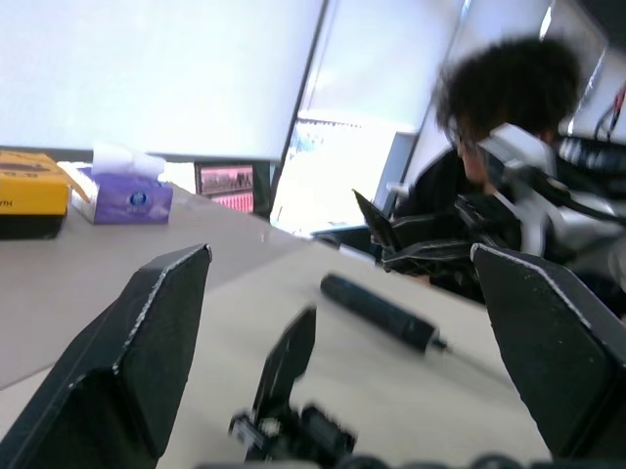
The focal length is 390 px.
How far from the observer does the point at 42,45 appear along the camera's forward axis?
0.633 m

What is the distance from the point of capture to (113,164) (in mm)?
566

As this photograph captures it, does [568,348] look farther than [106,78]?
No

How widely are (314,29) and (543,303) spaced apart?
1311 millimetres

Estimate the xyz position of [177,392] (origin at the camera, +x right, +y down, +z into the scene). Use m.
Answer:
(-0.027, 0.032, 0.077)

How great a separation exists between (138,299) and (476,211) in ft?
0.830

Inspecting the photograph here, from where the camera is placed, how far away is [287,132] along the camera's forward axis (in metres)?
1.217

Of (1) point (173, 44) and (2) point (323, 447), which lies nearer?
(2) point (323, 447)

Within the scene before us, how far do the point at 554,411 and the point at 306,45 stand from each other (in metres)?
1.300

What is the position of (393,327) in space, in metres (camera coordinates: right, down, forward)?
(0.102, 0.119, 0.485)

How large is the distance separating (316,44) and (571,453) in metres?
1.322

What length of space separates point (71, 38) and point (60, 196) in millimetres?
385

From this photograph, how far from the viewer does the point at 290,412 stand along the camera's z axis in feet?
0.780

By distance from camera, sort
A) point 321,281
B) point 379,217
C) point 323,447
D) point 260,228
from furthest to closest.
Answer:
point 260,228 → point 321,281 → point 379,217 → point 323,447

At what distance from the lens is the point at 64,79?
672 mm

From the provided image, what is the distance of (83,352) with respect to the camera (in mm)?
60

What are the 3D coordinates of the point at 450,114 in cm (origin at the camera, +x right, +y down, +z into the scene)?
(25.7, -22.2, 71.5)

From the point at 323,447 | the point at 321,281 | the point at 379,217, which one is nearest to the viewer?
the point at 323,447

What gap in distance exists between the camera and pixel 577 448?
0.213ft

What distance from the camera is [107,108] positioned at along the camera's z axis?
2.467 feet

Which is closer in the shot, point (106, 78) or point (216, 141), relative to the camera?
point (106, 78)

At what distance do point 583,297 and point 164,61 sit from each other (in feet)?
3.083

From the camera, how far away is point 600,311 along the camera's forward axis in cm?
6.6
